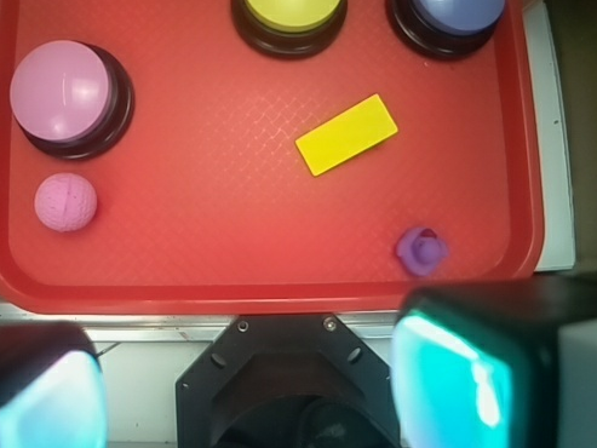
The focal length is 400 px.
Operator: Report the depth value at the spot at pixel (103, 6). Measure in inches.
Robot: 11.3
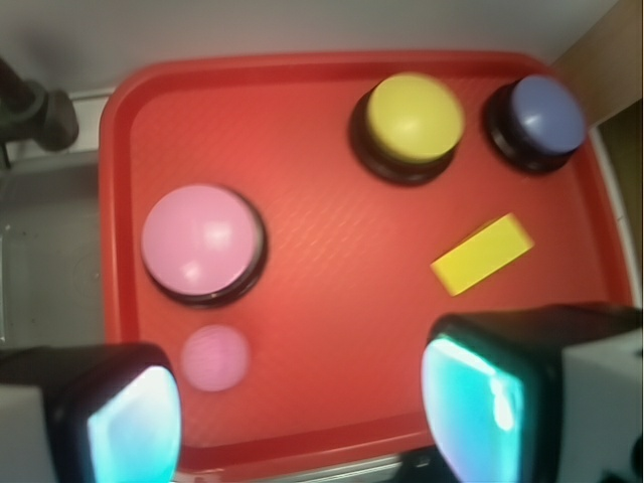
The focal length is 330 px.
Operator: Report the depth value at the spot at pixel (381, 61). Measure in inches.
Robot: 10.7
